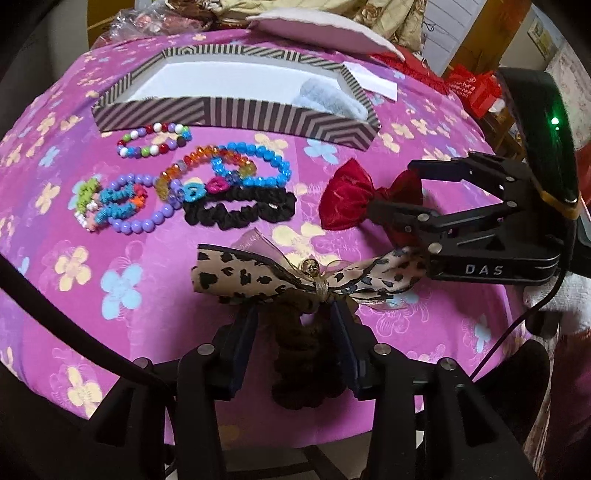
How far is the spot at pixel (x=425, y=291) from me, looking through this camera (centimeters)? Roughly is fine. 17 cm
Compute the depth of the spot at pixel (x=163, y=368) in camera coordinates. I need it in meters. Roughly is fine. 0.07 m
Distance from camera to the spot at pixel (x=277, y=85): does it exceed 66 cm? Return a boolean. false
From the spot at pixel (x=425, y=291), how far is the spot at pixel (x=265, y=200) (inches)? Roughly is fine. 6 in
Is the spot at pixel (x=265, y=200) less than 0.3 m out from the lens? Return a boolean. true
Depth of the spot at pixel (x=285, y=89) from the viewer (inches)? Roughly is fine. 11 in
